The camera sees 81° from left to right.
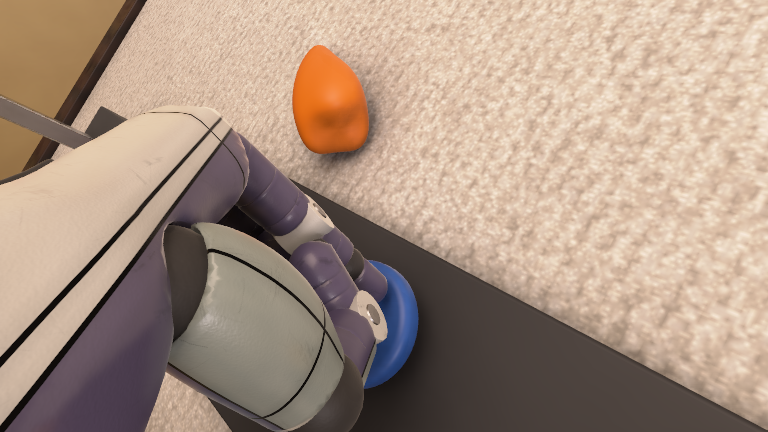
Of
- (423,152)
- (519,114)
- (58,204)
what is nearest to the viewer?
(58,204)

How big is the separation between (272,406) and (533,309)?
4.47 inches

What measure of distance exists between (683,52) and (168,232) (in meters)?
0.207

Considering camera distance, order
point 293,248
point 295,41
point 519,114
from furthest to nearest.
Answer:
point 295,41
point 519,114
point 293,248

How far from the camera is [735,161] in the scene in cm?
16.3

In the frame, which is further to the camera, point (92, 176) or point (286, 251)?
point (286, 251)

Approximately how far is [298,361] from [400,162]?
17.5 centimetres

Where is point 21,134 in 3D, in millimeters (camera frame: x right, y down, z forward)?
(-1302, -293, 1619)

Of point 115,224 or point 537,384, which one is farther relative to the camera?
point 537,384

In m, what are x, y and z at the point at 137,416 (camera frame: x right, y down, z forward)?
(-0.035, 0.028, 0.063)

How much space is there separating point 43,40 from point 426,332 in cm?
194.7

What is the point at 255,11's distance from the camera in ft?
1.349

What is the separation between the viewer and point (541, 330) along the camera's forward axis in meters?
0.167

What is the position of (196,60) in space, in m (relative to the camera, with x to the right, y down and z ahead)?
(-0.184, -0.153, 0.443)

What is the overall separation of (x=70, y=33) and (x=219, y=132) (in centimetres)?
195.7

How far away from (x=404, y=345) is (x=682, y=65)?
0.160m

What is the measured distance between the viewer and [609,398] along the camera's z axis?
14.8cm

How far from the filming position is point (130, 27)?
591 mm

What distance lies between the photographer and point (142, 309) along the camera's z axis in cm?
6.3

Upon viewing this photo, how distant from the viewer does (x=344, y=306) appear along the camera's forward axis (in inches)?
5.26

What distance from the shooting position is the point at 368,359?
122 millimetres

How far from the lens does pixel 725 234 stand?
0.157 metres

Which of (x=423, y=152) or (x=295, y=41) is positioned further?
(x=295, y=41)
